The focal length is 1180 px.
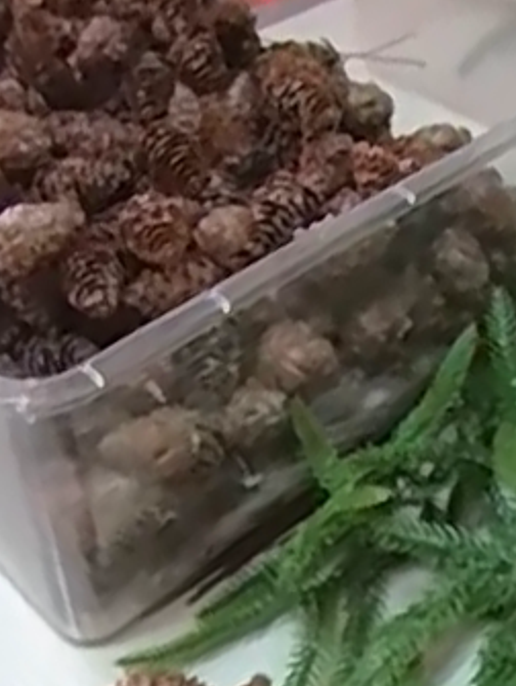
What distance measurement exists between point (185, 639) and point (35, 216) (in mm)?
154

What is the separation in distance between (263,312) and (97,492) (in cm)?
8.9

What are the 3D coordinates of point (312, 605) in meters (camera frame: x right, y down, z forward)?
(0.018, 0.089, 0.414)

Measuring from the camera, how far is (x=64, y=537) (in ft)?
1.23

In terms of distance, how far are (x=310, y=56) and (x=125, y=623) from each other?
0.817 ft

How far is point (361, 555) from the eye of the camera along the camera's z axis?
1.439 feet

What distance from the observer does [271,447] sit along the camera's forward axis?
426mm

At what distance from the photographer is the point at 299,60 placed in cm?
49.9

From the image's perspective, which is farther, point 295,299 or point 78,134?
point 78,134

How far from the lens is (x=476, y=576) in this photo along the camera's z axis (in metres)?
0.40

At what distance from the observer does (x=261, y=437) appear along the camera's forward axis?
414 millimetres

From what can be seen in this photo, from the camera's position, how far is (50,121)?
0.48m

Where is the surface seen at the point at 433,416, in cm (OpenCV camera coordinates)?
(6.1, 2.5, 41.4)

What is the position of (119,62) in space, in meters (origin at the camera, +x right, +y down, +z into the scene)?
(-0.061, -0.124, 0.511)

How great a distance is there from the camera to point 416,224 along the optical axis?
0.46 meters

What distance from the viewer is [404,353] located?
461mm

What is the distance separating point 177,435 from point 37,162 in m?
0.14

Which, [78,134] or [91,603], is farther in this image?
[78,134]

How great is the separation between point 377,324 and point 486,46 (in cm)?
36.6

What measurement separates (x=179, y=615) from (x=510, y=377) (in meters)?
0.14
